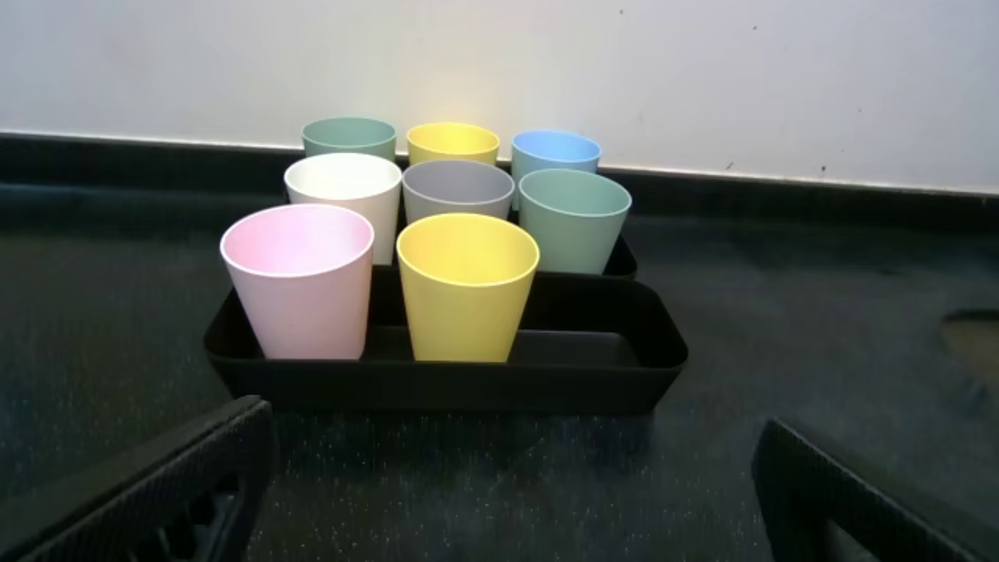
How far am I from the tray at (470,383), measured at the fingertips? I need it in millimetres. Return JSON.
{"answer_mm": 174}

